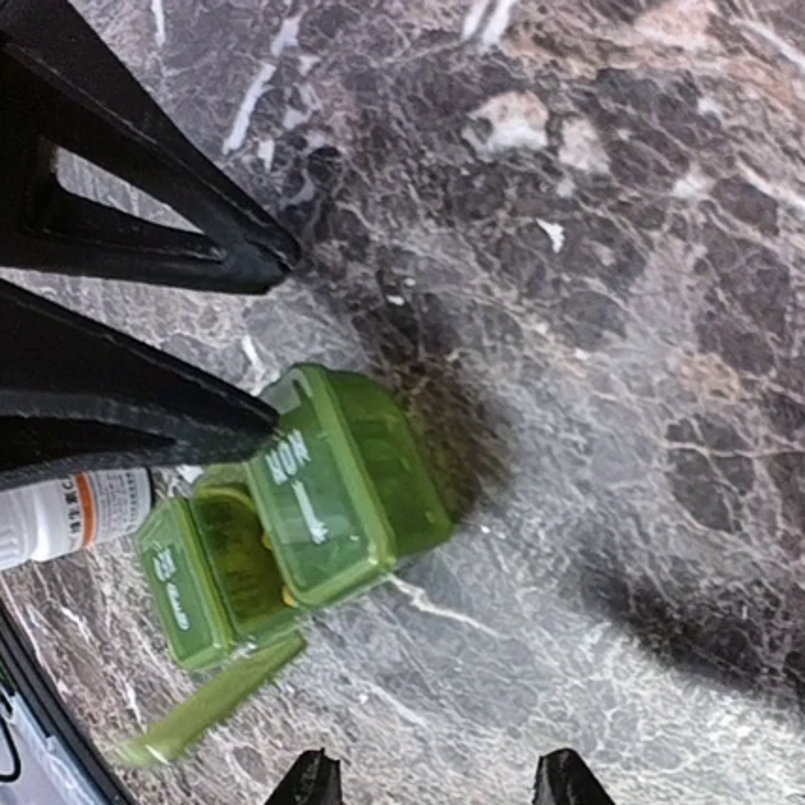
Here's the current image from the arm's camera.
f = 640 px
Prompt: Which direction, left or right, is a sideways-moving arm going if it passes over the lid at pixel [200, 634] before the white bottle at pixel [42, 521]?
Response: left

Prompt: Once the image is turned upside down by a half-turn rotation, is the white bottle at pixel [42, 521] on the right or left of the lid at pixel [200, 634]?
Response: right

